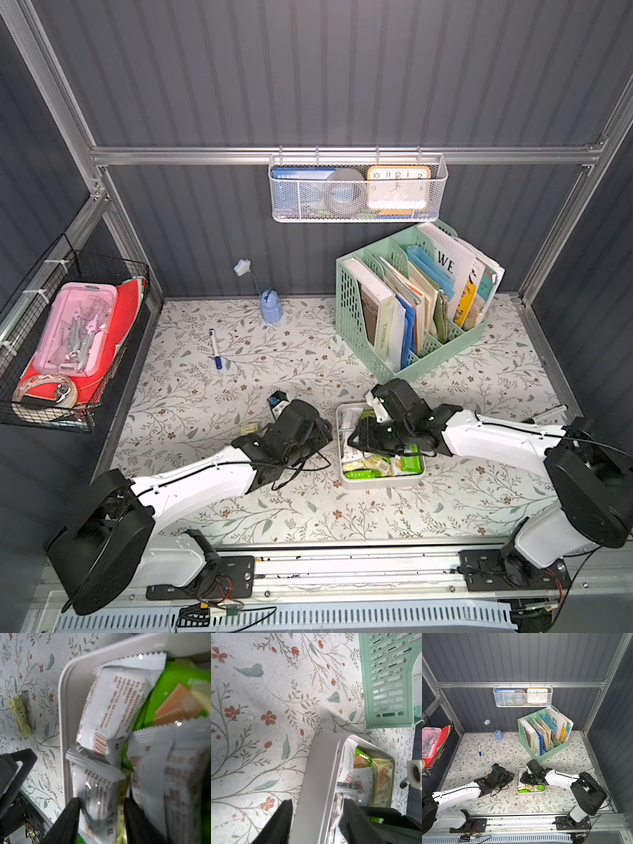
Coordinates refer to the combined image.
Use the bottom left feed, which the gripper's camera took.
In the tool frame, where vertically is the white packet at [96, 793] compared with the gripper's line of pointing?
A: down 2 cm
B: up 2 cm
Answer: B
